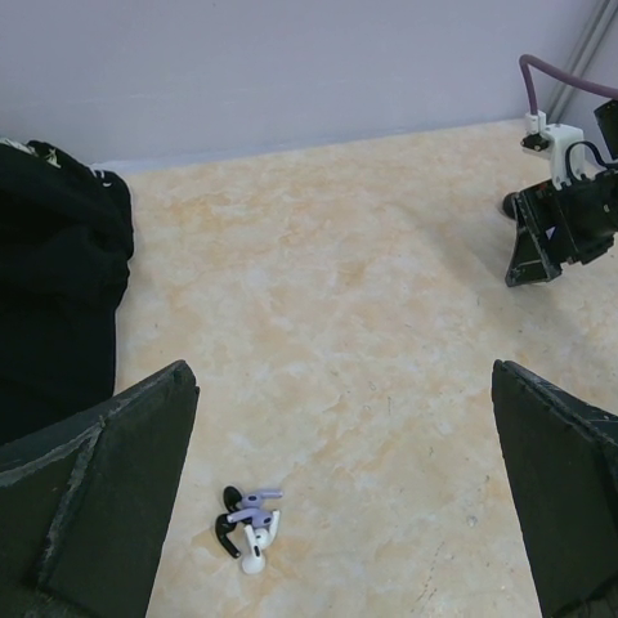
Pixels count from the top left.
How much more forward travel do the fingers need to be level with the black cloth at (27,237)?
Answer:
10.0 in
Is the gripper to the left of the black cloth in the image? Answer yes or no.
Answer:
no
